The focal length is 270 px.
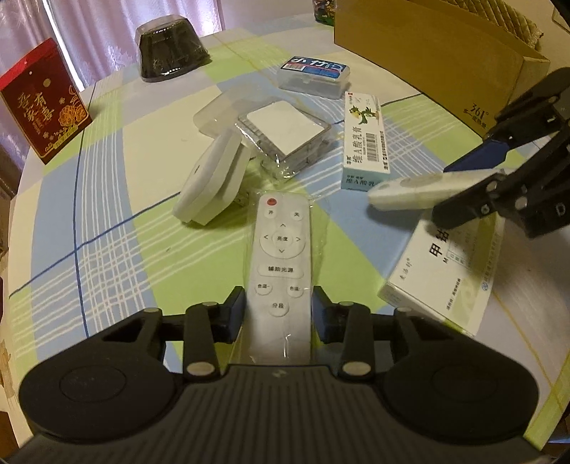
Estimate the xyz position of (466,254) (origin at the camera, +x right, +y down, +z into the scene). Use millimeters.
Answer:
(125, 16, 152)

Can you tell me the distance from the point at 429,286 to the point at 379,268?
4.3cm

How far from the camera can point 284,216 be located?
0.184 meters

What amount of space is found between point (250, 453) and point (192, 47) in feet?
1.611

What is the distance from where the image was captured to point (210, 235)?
201 millimetres

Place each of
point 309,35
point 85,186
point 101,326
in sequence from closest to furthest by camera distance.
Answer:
point 101,326
point 85,186
point 309,35

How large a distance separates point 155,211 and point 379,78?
1.136 ft

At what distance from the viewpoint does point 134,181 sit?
9.40 inches

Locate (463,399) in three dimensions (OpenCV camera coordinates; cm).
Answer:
(4.1, 3.9, 4.1)

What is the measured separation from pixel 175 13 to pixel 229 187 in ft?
4.526

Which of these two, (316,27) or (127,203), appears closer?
(127,203)

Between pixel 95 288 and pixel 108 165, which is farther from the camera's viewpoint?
pixel 108 165

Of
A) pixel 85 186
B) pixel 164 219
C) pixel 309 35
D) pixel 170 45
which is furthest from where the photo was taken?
pixel 309 35

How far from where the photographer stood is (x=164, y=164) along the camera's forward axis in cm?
24.8

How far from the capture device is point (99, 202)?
22.7 centimetres

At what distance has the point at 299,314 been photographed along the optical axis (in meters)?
0.144

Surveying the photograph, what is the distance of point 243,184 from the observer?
226 mm

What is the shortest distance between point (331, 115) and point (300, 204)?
0.143 metres

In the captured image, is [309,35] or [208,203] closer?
[208,203]

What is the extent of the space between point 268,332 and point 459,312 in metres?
0.117

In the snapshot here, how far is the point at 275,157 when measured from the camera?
0.207m

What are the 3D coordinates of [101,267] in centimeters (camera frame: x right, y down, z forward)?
(-15.7, 3.1, 18.8)

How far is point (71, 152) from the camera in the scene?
0.278 m
